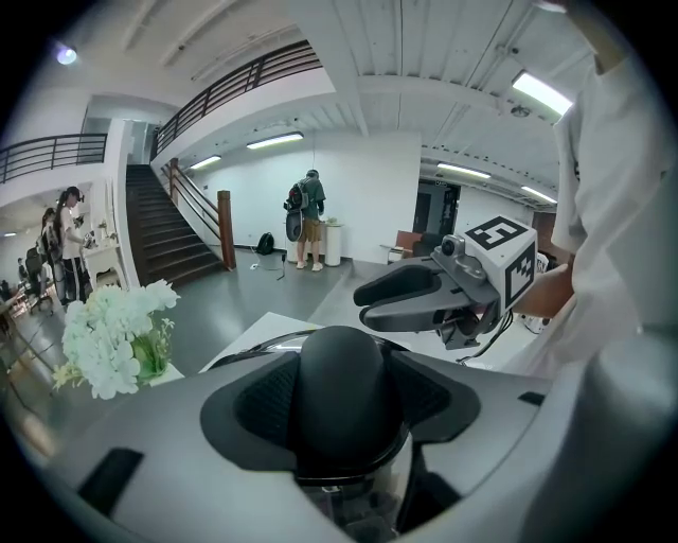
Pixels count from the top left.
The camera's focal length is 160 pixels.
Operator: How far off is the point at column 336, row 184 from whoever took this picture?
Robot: 9.1 ft
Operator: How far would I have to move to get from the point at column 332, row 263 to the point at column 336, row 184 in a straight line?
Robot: 4.9 ft
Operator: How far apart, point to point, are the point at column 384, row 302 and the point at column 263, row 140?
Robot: 11.5 ft
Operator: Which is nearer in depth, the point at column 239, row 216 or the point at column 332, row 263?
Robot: the point at column 332, row 263
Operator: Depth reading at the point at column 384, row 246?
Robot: 9.5 ft
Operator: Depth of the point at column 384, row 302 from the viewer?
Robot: 0.5 ft
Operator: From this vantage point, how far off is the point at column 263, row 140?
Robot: 7.2 ft
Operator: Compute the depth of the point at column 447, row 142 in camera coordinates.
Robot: 7.4 ft
